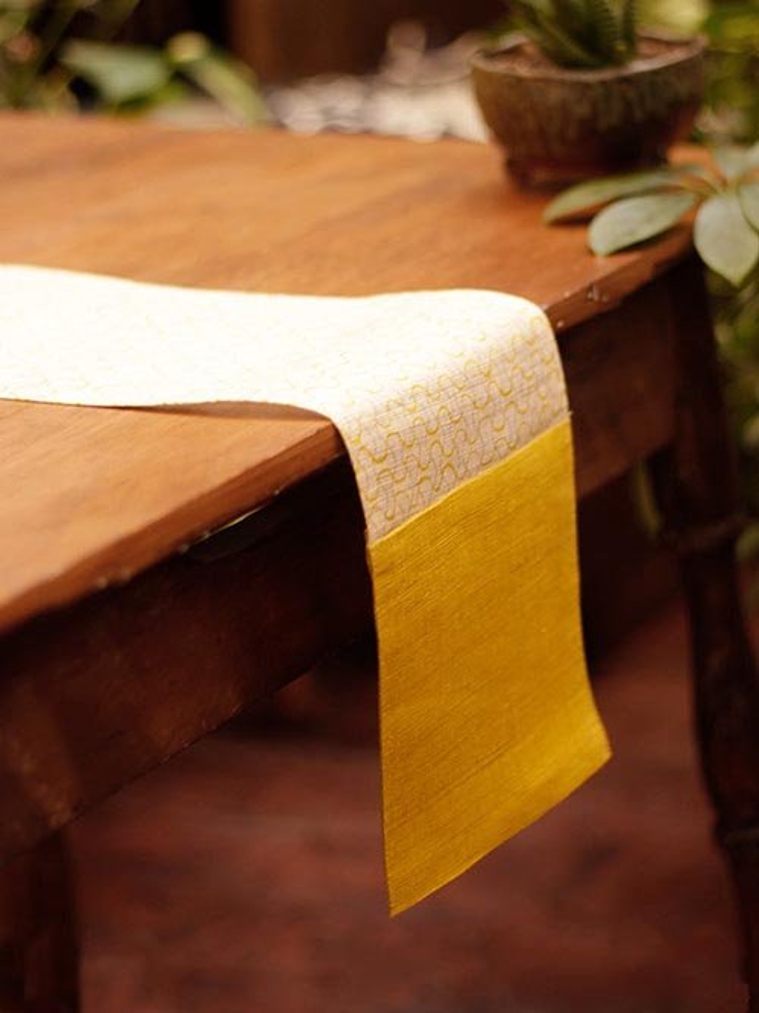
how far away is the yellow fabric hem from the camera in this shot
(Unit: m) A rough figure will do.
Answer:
1.6m
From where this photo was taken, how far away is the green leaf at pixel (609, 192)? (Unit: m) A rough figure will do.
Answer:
1.8m
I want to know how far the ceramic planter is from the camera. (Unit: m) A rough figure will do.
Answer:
1.8m
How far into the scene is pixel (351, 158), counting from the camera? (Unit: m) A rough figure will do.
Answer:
2.0m
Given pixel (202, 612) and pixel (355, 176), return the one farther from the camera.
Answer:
Pixel (355, 176)
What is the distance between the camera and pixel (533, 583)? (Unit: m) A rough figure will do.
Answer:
1.6m
